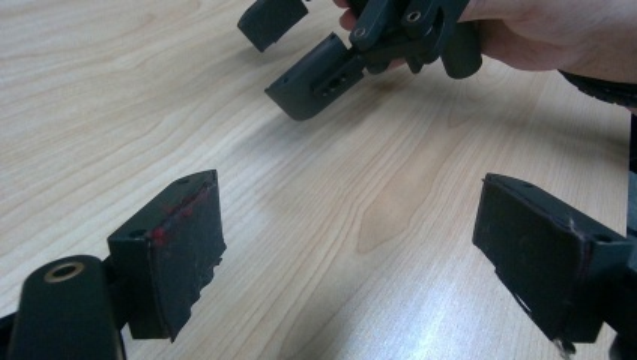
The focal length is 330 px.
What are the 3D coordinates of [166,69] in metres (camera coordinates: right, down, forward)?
(-0.099, -0.072, 0.210)

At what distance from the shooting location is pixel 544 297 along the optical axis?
74 mm

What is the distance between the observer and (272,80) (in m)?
0.225

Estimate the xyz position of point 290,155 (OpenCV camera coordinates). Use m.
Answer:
(-0.016, -0.014, 0.187)

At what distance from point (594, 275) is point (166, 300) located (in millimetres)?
87

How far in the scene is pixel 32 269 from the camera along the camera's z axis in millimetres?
126

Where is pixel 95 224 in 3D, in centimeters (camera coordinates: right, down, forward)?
(-9.7, 1.9, 14.1)

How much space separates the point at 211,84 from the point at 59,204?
0.357 ft

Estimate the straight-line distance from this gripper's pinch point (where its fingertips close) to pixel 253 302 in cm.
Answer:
6.0

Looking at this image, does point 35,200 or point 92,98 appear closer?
point 35,200

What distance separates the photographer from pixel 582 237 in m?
0.065

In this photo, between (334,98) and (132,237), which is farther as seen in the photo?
(334,98)

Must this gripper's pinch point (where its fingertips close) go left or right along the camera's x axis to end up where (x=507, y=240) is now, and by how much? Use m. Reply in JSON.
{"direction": "right", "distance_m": 0.040}

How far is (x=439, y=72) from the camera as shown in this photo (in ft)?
0.902

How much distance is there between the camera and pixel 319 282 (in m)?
0.145

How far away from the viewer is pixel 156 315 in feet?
0.219

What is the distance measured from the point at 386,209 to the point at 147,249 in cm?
13.4

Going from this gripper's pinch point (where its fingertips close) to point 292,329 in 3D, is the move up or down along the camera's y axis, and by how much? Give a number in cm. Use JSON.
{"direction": "down", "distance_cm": 5.3}

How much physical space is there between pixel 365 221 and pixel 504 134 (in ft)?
0.473

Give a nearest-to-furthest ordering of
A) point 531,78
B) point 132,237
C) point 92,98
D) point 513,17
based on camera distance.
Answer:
point 132,237 → point 513,17 → point 92,98 → point 531,78

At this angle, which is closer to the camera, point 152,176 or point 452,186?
point 152,176

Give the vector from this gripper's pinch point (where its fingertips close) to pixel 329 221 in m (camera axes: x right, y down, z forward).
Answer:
(-0.004, 0.013, 0.052)

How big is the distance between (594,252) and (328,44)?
0.371 feet

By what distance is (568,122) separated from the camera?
0.881 ft

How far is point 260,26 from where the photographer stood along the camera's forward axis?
0.664 ft

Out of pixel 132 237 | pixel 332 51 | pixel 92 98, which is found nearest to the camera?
pixel 132 237

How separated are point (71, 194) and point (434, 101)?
0.771 ft
